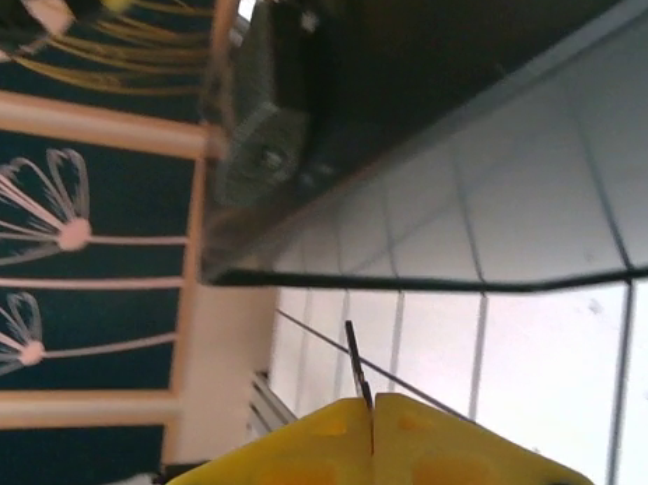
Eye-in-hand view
Query: In this image, is the spot at 79,284 over 32 cm away from the camera?
Result: Yep
Query: Is the spot at 94,236 nearer to the point the photo was taken from than the spot at 420,329?
Result: Nope
Query: How far away does the spot at 213,404 sit from the point where this was shot in centimetres? Use a full sentence.
Result: In this image, the depth of the spot at 213,404 is roughly 76.0 cm.
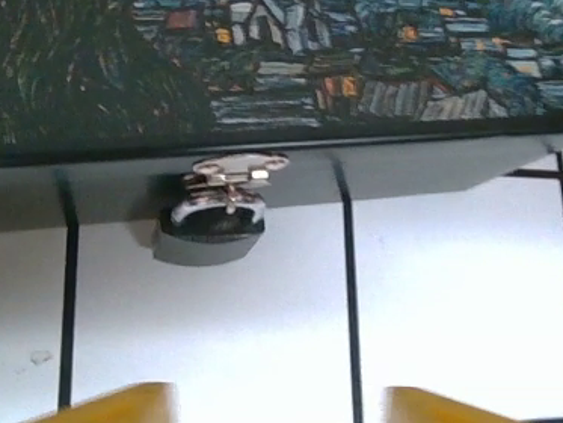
Query: In this image, is the tiny grey metal padlock at 213,230 over 25 cm away from the camera?
Result: Nope
Query: Is the spot at 61,21 nearer to the point the photo was taken from than the spot at 350,281?
Result: Yep
Query: How far away does the spot at 76,174 sit from the point where this was shot in centimetres? Use a full sentence.
Result: In this image, the depth of the spot at 76,174 is roughly 13.3 cm.
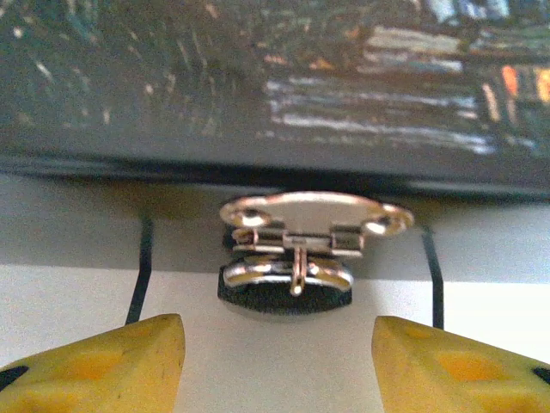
Query: In this image, is the spot at 113,342 over 5.8 cm away from the camera?
Result: Yep
Query: Is the spot at 21,340 nearer to the point the photo was taken from than the spot at 129,397?
Result: Nope
Query: How far away does the spot at 339,360 sit from the point where this was shot in centimetres? Use a full sentence.
Result: In this image, the depth of the spot at 339,360 is roughly 10.8 cm.
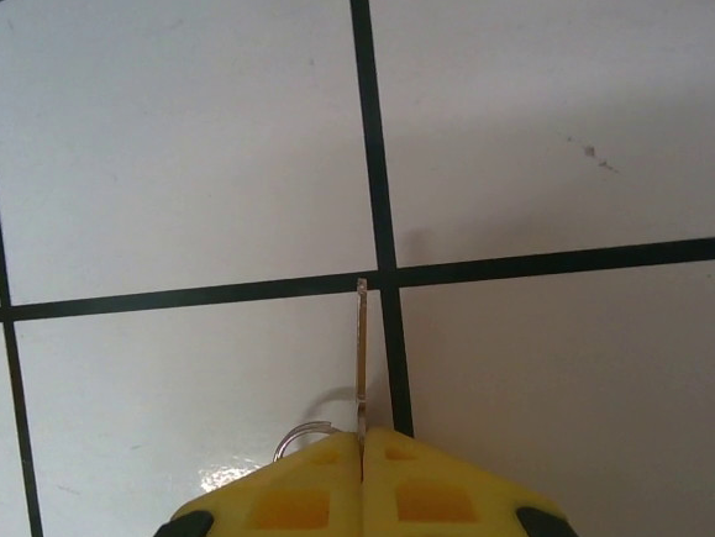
Query: In this image, is the key at 361,348 over 8 cm away from the camera?
Result: Yep
Query: Is the spot at 9,299 nearer to the point the photo was taken from than the spot at 536,161?
Result: Nope
Query: How far away does the spot at 669,358 sit from the point where this was shot in centimetres? Use a full sentence.
Result: In this image, the depth of the spot at 669,358 is roughly 8.8 cm.
